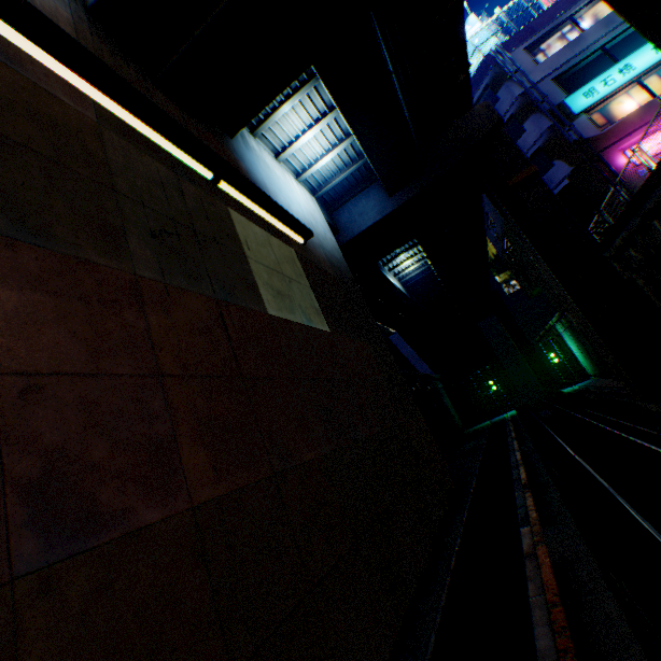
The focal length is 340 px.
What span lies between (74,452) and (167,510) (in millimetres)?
1031

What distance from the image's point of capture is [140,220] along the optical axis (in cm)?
522

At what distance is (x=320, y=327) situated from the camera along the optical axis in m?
9.40

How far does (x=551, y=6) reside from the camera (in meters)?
21.2

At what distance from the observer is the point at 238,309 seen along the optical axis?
20.7 feet

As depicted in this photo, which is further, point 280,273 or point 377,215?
point 377,215

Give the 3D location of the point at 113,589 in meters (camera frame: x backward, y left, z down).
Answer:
(-2.72, 1.72, 2.04)

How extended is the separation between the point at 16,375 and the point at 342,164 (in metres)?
17.1

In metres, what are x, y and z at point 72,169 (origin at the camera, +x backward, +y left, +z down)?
(-4.54, 3.45, -2.15)

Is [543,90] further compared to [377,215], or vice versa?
[543,90]

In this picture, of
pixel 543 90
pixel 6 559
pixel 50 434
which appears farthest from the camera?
pixel 543 90

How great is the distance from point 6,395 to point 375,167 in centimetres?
1638

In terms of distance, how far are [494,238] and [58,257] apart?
38605 millimetres

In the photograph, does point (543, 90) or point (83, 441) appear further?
point (543, 90)

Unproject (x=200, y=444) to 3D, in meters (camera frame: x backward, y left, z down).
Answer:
(-4.12, 1.56, 1.36)

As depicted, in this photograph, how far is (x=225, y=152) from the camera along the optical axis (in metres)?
9.98

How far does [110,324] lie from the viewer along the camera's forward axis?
3.87 metres

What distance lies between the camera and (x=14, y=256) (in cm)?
333

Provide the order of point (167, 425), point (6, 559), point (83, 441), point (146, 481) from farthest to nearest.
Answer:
point (167, 425) > point (146, 481) > point (83, 441) > point (6, 559)

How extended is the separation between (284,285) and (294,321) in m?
1.13

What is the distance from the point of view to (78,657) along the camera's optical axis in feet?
7.76

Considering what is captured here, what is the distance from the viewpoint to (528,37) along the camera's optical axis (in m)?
21.6

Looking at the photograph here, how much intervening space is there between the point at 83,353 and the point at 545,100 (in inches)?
1043
